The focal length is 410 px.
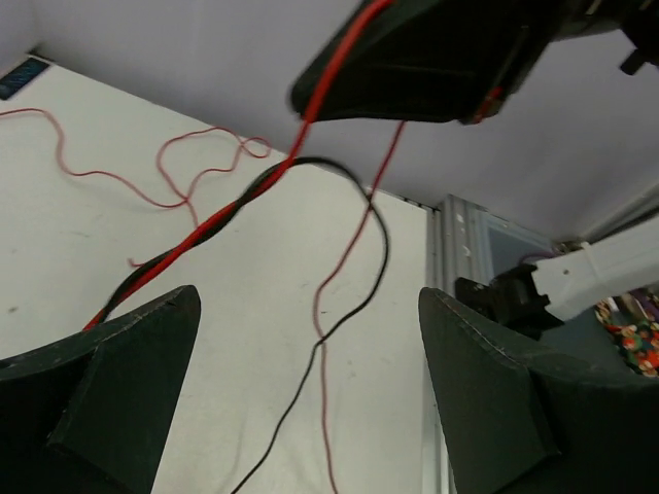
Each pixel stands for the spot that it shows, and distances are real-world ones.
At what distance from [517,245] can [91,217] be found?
717mm

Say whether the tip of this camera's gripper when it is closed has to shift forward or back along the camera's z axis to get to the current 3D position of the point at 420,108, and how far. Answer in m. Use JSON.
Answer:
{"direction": "forward", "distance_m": 0.041}

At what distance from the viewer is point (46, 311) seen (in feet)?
1.40

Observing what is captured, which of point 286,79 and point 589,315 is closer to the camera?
point 286,79

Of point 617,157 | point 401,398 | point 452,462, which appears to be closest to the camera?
point 452,462

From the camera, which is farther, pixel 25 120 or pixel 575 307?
pixel 25 120

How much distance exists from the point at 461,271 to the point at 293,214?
11.68 inches

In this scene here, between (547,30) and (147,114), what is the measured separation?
2.010 feet

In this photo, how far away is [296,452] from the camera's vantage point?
433 millimetres

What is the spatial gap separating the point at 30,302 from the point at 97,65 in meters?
0.44

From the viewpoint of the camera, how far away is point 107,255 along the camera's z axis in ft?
1.59

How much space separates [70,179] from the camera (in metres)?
0.53

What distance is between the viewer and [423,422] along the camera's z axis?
502 mm

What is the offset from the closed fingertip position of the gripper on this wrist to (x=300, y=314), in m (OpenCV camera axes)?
(-0.023, 0.066, 0.380)

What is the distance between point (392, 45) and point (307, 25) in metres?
0.47

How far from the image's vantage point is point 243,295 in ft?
1.70

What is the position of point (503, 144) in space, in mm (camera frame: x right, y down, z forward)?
(305, -179, 675)

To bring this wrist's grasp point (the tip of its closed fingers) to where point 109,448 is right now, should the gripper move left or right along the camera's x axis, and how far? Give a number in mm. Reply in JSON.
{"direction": "left", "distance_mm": 43}

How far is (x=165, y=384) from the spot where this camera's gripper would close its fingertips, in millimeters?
56

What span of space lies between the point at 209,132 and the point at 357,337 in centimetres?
40.7

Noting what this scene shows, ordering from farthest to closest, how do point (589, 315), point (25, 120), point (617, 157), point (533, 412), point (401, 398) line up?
point (589, 315)
point (617, 157)
point (25, 120)
point (401, 398)
point (533, 412)

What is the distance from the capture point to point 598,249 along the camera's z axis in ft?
1.44

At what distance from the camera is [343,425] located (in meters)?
0.47

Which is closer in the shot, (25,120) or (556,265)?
(556,265)

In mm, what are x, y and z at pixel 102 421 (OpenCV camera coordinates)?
(-48, 37, 88)

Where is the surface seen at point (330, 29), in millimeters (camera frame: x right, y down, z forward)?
(12, -313, 567)

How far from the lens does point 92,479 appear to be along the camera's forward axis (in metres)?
0.09
